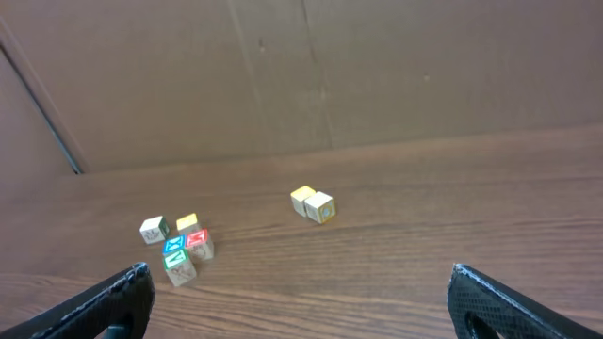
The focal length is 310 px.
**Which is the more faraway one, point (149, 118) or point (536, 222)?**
point (149, 118)

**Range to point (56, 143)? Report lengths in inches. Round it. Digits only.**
37

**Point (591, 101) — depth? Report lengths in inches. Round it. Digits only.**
19

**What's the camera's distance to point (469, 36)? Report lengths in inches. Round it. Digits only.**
20

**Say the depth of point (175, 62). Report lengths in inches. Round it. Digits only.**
27

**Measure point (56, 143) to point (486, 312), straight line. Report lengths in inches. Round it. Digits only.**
47

